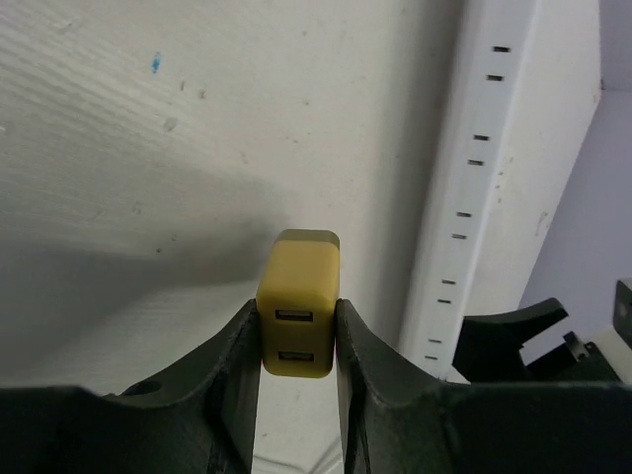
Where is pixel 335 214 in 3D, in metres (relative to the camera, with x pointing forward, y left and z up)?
(0.212, -0.007, 0.014)

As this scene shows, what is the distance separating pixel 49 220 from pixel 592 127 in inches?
35.29

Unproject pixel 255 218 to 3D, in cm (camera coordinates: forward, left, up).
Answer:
(17.0, 3.0, 0.9)

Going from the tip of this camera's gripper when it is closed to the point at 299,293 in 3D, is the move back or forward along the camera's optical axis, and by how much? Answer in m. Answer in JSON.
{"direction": "back", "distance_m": 0.026}

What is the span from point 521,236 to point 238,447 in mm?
567

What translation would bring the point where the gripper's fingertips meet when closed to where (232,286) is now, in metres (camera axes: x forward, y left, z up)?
(0.024, 0.032, 0.004)

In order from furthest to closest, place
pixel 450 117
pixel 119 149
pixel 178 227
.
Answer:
1. pixel 450 117
2. pixel 178 227
3. pixel 119 149

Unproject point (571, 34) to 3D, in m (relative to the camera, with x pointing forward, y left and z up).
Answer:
(0.437, -0.286, 0.237)

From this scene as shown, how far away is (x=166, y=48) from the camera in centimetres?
12.1

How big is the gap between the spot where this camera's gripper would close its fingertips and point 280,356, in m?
0.023

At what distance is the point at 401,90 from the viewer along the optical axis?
223 mm

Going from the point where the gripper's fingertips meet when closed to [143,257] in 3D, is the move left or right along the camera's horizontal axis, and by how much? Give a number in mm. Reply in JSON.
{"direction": "left", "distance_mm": 56}

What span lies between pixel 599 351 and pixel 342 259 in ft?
0.657

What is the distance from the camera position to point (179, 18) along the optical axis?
0.398ft

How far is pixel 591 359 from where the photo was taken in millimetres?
262

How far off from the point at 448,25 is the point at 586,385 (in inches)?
10.19

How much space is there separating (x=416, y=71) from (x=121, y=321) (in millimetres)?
204

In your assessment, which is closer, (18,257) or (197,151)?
(18,257)

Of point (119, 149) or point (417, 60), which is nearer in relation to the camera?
point (119, 149)

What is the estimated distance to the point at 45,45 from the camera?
0.326ft

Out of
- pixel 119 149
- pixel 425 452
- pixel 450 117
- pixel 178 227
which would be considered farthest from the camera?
pixel 450 117

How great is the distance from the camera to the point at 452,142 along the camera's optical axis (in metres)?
0.199

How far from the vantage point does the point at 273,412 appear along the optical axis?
0.226m

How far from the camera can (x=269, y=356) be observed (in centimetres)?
13.3

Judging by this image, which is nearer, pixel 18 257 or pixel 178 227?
pixel 18 257

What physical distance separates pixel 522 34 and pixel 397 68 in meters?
0.063

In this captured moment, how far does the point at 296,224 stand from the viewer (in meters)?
0.191
